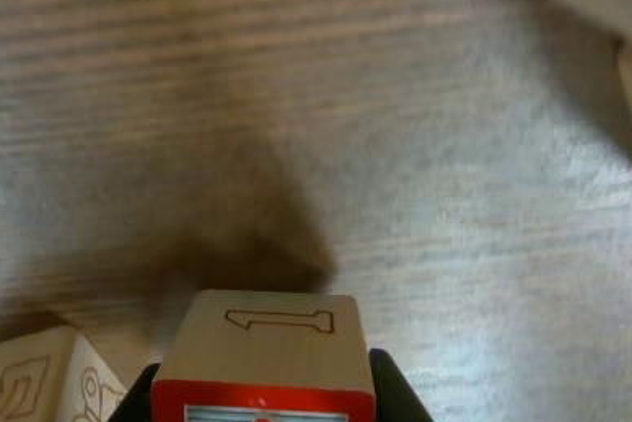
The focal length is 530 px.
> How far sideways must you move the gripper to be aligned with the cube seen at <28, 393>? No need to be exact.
4 centimeters left.
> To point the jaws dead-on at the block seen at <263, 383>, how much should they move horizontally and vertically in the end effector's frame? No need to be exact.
0 centimeters right / 2 centimeters up.
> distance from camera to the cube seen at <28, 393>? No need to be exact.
9 centimeters.
